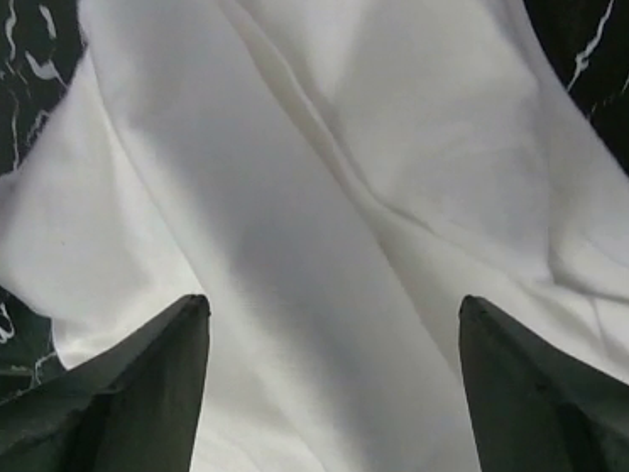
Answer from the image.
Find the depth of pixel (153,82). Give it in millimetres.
Somewhere near 166 millimeters.
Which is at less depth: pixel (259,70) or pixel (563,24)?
Closer: pixel (563,24)
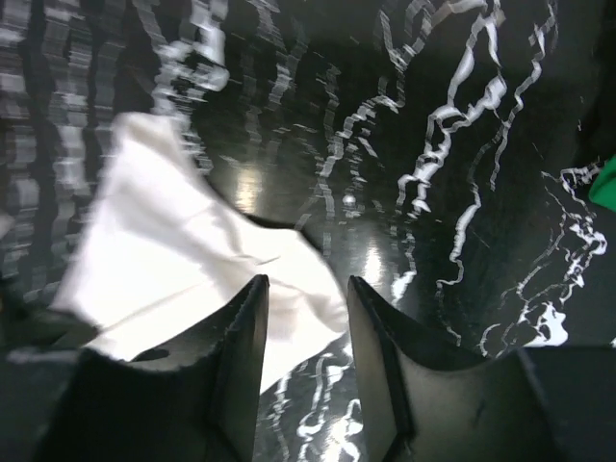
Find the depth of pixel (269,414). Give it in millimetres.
Somewhere near 384 millimeters.
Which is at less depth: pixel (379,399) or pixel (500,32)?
Closer: pixel (379,399)
